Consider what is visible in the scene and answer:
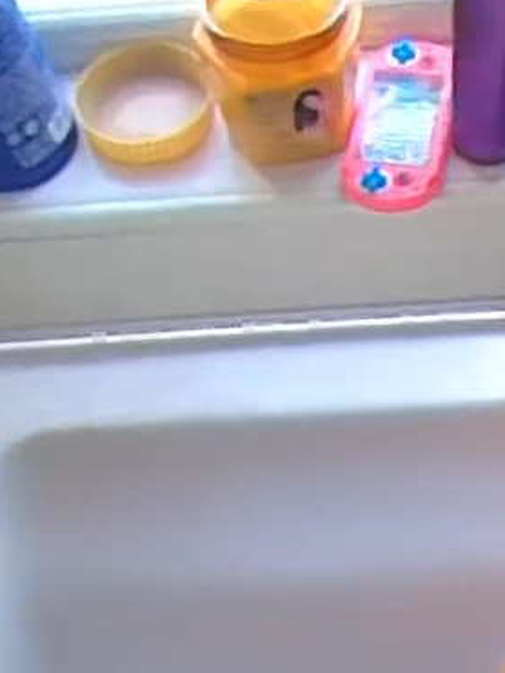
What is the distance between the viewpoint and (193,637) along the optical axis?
492mm

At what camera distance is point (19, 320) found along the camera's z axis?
0.811 metres

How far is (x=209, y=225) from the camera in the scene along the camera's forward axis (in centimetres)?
72.6

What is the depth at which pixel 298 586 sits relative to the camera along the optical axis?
1.613ft

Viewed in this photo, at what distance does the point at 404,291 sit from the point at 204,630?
35.5 centimetres

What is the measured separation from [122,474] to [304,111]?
29.1cm

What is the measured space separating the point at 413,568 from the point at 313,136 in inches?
12.45

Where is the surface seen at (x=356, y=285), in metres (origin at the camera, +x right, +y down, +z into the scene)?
(0.076, -0.035, 0.775)

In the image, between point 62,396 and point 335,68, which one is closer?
point 62,396

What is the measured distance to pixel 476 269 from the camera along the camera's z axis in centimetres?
75.4

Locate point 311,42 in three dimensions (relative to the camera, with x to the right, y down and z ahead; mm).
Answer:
(35, -166, 642)

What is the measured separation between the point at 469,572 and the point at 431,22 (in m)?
0.416

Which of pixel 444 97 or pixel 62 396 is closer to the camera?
pixel 62 396

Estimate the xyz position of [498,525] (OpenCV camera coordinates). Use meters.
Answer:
(0.114, 0.087, 0.478)

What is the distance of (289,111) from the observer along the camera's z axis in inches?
26.74

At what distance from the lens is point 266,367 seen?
0.499 meters

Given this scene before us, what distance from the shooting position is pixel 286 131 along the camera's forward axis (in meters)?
0.695

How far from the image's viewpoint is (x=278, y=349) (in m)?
0.501

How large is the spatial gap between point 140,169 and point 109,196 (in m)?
0.028

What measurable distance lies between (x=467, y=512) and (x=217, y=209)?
31.2cm
